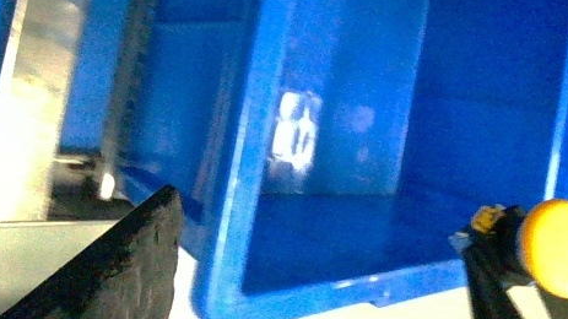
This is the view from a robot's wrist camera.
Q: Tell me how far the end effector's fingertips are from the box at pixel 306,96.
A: 365 mm
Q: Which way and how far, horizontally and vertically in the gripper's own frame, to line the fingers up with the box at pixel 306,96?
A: 31 mm left / 168 mm down
